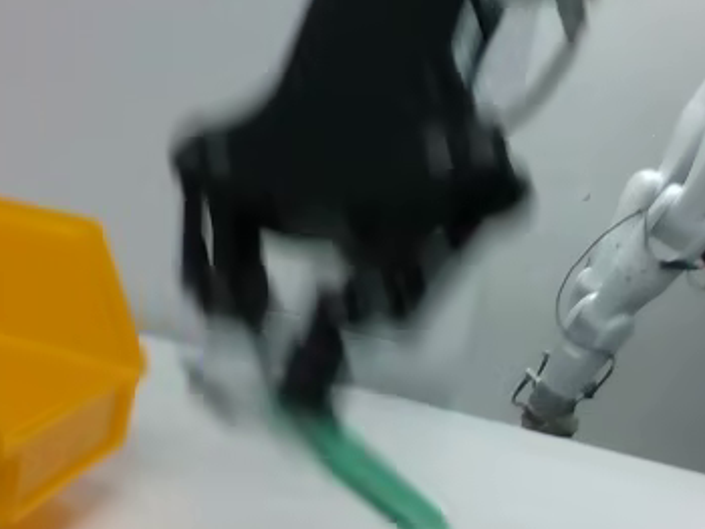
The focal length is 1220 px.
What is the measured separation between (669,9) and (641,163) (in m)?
0.307

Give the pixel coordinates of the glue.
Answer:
(361, 465)

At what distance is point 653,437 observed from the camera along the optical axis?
2.596 meters

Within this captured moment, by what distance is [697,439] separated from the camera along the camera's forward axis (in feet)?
8.479

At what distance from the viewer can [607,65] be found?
249.1cm

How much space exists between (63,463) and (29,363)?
77mm

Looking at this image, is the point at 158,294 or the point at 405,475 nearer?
the point at 405,475

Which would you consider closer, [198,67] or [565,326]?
[198,67]

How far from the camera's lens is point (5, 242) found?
1.781 feet

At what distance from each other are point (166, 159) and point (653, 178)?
1.428 meters

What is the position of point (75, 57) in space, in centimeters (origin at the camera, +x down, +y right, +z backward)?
(-14.7, -19.5, -85.3)

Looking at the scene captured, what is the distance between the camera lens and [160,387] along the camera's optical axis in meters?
0.736

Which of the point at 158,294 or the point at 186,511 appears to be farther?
the point at 158,294

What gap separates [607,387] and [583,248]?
29.3cm

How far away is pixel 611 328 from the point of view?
199.5cm

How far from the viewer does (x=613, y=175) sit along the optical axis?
252.4cm

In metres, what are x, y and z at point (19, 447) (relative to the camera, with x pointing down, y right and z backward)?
(0.065, -0.117, -0.427)

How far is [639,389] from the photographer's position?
2587mm
